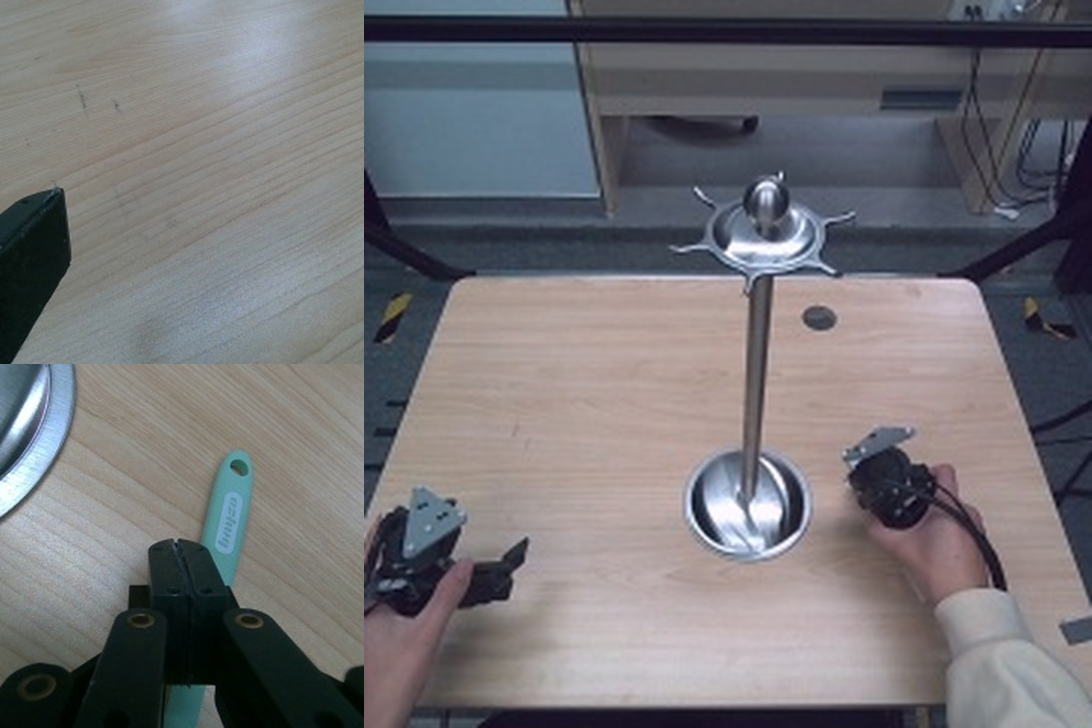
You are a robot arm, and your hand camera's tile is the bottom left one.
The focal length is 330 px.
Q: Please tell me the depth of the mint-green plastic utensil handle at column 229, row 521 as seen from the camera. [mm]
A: About 119 millimeters.
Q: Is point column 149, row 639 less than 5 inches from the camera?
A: Yep.
